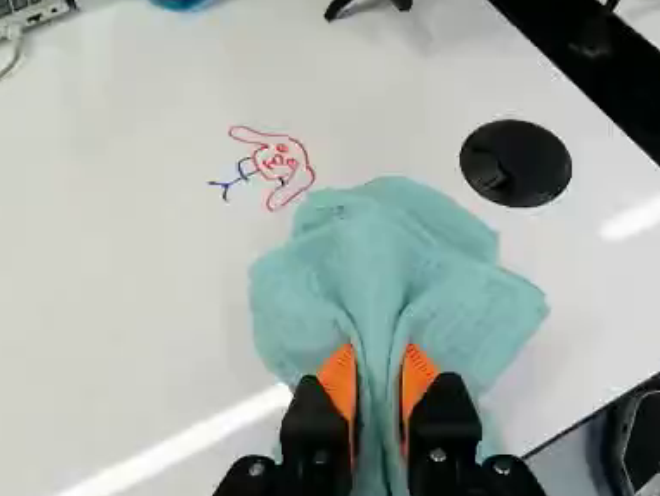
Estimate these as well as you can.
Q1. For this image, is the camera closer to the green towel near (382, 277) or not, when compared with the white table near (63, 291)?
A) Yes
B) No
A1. A

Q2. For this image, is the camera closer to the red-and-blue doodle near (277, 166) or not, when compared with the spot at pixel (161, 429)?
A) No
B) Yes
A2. A

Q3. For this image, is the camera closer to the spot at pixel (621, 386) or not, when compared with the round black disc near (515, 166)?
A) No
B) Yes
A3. B

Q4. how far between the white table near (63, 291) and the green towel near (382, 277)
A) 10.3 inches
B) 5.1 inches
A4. A

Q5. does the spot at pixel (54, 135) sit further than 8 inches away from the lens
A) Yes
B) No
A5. A

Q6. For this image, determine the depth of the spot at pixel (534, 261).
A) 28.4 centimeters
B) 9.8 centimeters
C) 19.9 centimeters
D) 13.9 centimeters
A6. A

